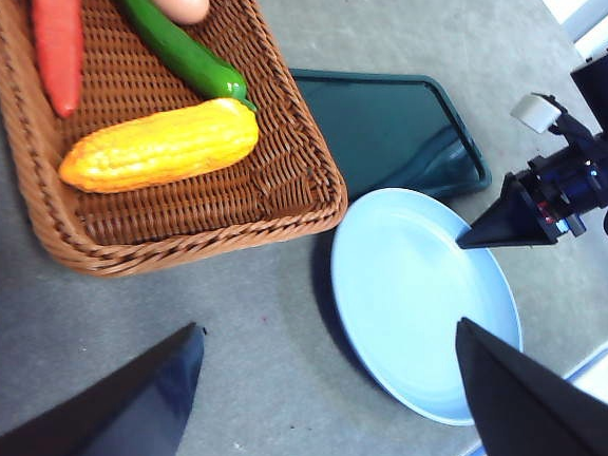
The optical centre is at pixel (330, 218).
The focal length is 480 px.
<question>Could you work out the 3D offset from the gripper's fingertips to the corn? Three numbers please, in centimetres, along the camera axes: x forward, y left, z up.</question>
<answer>[17.1, 10.4, 7.2]</answer>
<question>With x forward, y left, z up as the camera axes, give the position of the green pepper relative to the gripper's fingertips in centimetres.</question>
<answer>[24.3, 9.5, 13.9]</answer>
